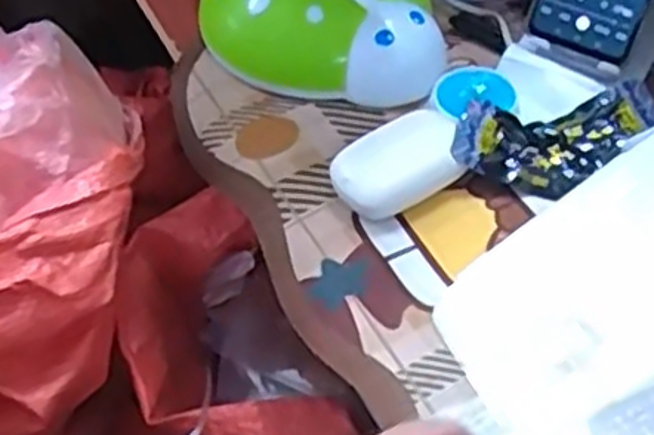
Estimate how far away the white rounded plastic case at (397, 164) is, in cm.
57.9
